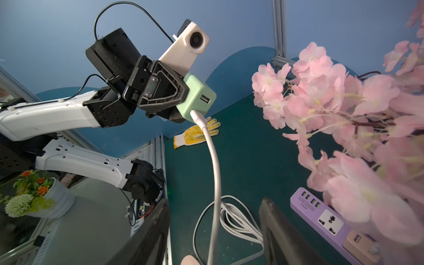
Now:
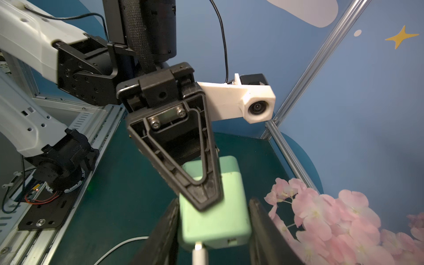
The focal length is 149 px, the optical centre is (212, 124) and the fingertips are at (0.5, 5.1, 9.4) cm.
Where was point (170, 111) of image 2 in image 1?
[151, 84]
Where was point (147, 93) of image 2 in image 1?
[135, 85]
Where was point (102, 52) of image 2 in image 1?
[107, 91]
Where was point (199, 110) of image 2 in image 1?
[161, 69]
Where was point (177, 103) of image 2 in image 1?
[150, 77]
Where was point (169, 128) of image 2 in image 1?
[156, 91]
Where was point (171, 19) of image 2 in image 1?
[126, 41]
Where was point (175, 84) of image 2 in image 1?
[144, 71]
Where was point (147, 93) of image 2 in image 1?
[135, 86]
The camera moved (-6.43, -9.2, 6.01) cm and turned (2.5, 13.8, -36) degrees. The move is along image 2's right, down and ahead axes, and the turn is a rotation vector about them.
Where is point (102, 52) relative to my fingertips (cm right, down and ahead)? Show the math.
In image 1: (107, 91)
Lens distortion: small
Corrected for the turn = (107, 91) rotated by (-2.5, -13.8, 36) degrees = (96, 14)
Disparity in y = 14 − 52 = -38 px
Pixels from centre = 14 − 124 = -110 px
Depth = (focal length × move down − pixels from centre × move ahead) / disparity = (149 × (-9.2) − (-110) × 6.01) / (-38) = (-1370.8 − (-661.1)) / (-38) = -709.7 / (-38) = 18.7 cm
Right of the camera ≈ -13.9 cm
Down from the camera ≈ -8.4 cm
Offset = (right, down, depth) − fingertips = (-13.9, -8.4, 18.7) − (0.5, 5.1, 9.4) = (-14.4, -13.5, 9.3) cm
Is that point where the fingertips would close? no
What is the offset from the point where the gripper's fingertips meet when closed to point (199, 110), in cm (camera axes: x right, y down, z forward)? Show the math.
In image 1: (161, 69)
Lens distortion: small
Corrected for the turn = (161, 69) rotated by (-2.5, -13.8, 36) degrees = (166, 40)
Disparity in y = 40 − 110 = -70 px
Pixels from centre = 40 − 124 = -84 px
Depth = (focal length × move down − pixels from centre × move ahead) / disparity = (149 × (-9.2) − (-84) × 6.01) / (-70) = (-1370.8 − (-504.84)) / (-70) = -865.96 / (-70) = 12.4 cm
Right of the camera = (x − centre x) × depth / focal length = (199 − 212) × 12.4 / 149 = -1.1 cm
Down from the camera = (y − centre y) × depth / focal length = (110 − 124) × 12.4 / 149 = -1.2 cm
Offset = (right, down, depth) − fingertips = (-1.1, -1.2, 12.4) − (0.5, 5.1, 9.4) = (-1.6, -6.3, 3.0) cm
Is that point where the fingertips would close? no
